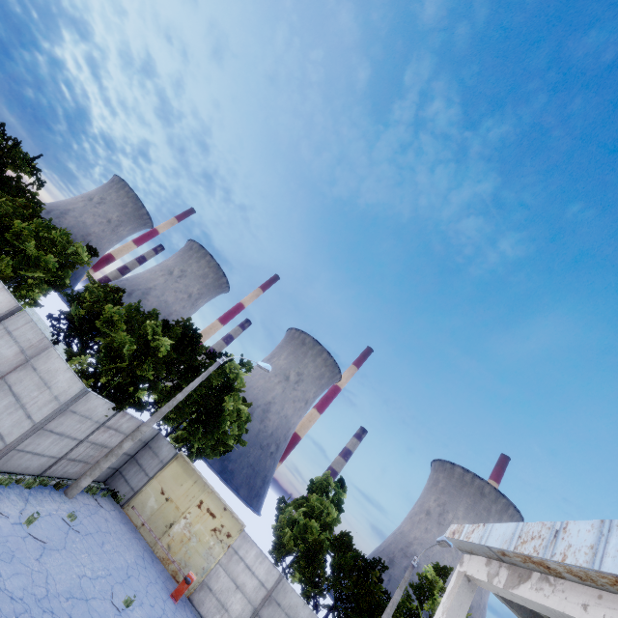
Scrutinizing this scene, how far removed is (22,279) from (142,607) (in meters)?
17.4

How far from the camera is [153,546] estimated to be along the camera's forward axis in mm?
16422

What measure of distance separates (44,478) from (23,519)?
9.34ft

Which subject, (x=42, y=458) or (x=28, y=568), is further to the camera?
(x=42, y=458)

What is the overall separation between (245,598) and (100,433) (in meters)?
11.0

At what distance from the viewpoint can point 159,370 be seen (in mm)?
16219

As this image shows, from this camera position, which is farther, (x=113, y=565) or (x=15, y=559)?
(x=113, y=565)

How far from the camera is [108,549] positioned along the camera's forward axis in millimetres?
13078

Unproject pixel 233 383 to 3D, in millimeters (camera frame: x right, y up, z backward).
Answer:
(-6298, -6217, -25672)

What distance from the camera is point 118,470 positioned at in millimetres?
18047

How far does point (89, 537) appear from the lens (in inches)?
497

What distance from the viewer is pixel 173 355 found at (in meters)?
17.0

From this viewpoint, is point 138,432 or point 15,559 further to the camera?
point 138,432

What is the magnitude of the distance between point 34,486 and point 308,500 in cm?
2460

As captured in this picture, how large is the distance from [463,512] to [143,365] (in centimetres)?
9086

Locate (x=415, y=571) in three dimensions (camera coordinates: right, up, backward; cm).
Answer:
(2406, -5913, -6969)

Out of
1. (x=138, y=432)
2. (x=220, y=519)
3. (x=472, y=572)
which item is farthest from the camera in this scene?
(x=220, y=519)

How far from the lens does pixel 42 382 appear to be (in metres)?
12.1

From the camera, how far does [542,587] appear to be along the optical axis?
181 inches

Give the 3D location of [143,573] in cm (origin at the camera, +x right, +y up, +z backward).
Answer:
(-747, -1191, -1393)

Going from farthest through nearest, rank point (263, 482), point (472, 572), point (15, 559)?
point (263, 482) → point (15, 559) → point (472, 572)

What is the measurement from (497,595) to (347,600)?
18.3m

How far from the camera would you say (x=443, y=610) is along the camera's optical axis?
19.9ft
